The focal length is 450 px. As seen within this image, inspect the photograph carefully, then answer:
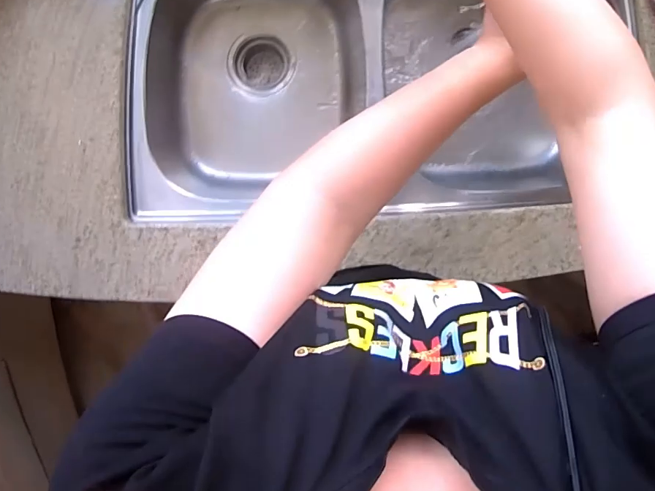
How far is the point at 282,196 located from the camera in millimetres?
304

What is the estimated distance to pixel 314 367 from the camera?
0.738ft

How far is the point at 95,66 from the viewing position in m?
0.50

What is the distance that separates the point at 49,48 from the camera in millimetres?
493

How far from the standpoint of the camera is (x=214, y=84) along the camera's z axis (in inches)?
27.00

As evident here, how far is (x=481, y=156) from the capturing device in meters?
0.78
